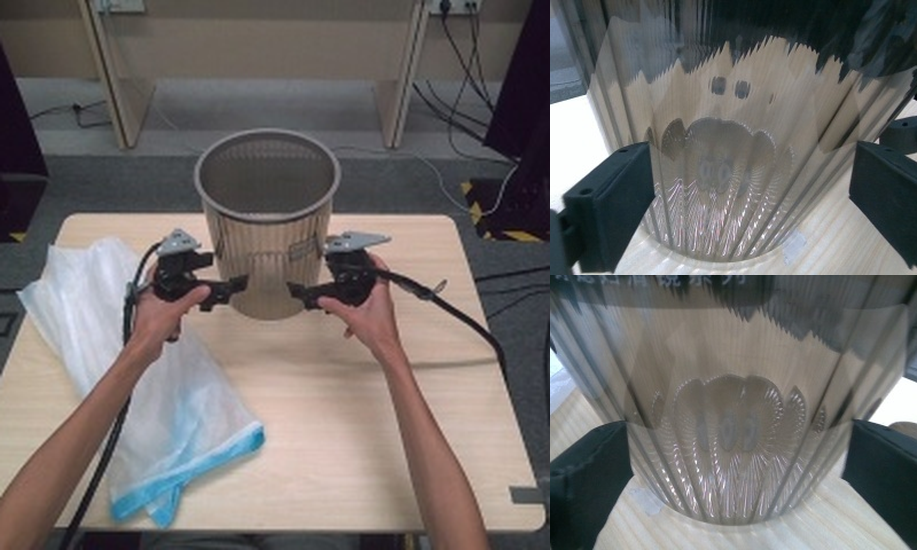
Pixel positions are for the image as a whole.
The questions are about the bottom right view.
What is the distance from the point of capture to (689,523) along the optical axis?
174 mm

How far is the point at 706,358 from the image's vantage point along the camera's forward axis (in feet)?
0.21

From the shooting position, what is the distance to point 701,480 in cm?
11.4

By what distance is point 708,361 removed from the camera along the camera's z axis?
0.218 feet

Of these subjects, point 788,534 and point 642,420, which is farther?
point 788,534

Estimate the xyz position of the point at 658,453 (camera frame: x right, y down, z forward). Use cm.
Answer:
(-3.1, 1.7, 10.1)

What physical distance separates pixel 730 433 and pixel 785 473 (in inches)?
1.57

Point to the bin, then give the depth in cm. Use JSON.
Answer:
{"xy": [730, 417], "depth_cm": 8.1}

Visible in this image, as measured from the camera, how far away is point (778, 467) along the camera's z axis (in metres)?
0.10

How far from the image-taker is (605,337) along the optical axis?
0.210 ft

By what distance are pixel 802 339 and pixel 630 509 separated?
175 mm

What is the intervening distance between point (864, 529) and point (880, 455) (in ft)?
0.41

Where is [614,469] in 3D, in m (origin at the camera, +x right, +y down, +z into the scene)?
(-0.038, 0.018, 0.076)

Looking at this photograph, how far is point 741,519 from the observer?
0.16m

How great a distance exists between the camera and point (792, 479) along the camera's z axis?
12.2 cm

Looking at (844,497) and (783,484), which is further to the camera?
(844,497)

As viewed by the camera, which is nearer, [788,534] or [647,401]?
[647,401]

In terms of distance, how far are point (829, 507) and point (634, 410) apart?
0.16 meters
